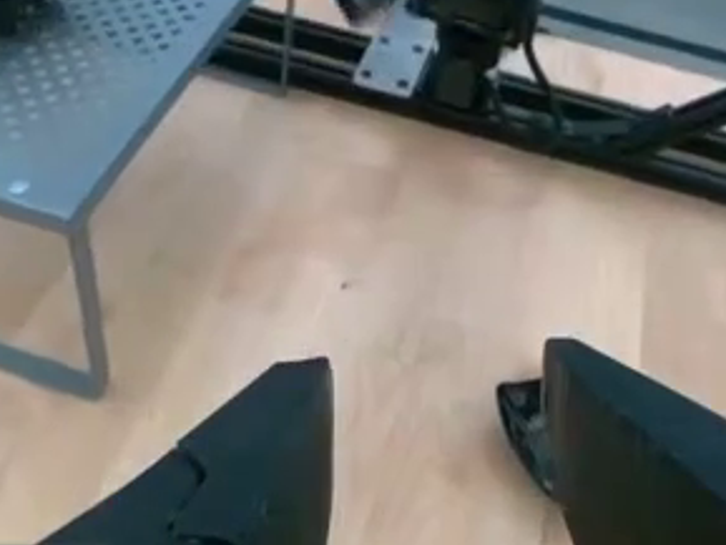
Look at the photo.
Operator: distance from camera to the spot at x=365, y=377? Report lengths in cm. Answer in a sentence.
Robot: From the viewpoint of this photo, the spot at x=365, y=377 is 49.9 cm away.
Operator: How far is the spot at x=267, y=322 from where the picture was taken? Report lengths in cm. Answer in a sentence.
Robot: Relative to the camera, the spot at x=267, y=322 sits at a depth of 51.7 cm.
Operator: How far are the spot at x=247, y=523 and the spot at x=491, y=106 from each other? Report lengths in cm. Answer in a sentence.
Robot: The actual distance between the spot at x=247, y=523 and the spot at x=491, y=106 is close to 61.4 cm.
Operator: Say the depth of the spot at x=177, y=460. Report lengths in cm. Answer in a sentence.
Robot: Looking through the camera, the spot at x=177, y=460 is about 7.3 cm away.
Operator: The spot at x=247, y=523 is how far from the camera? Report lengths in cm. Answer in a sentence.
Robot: The distance from the camera to the spot at x=247, y=523 is 6.3 cm.
